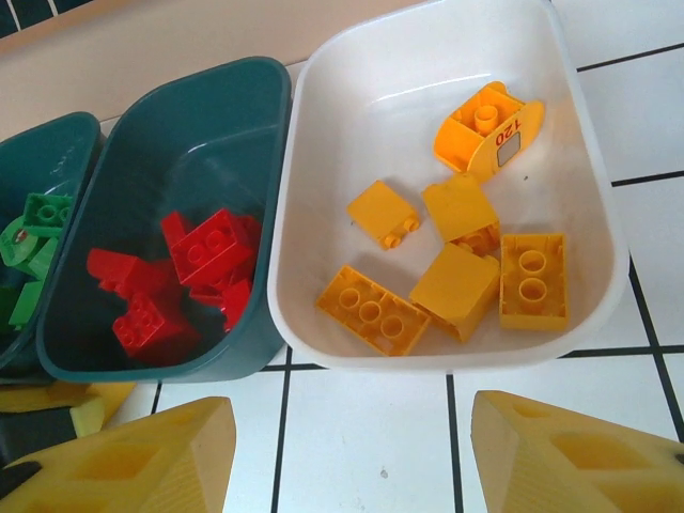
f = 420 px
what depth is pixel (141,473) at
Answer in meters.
0.060 m
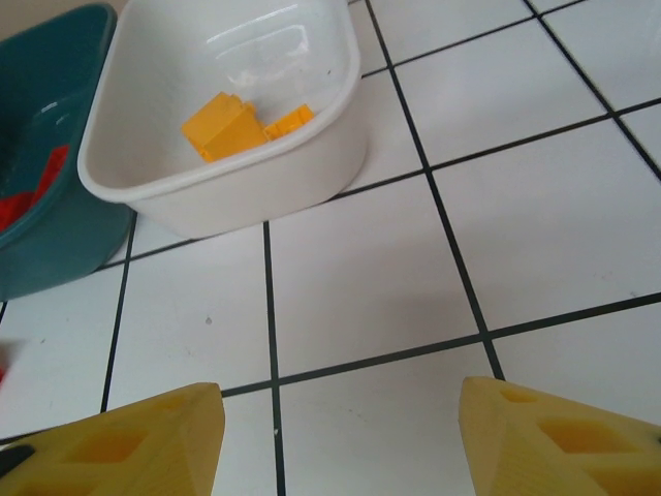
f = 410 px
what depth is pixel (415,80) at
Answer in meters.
0.271 m
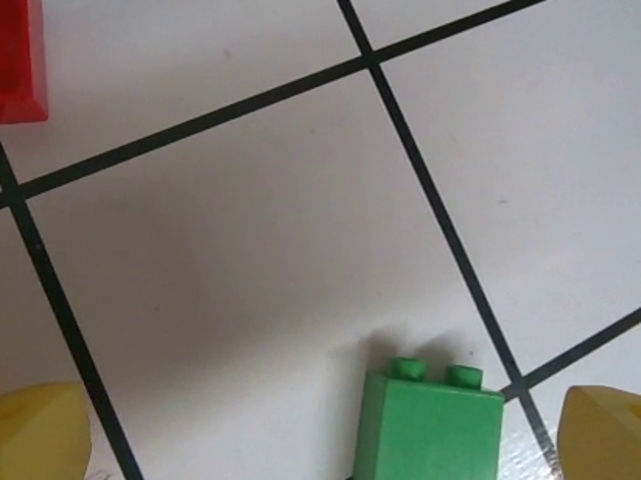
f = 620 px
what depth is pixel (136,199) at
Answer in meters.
0.153 m
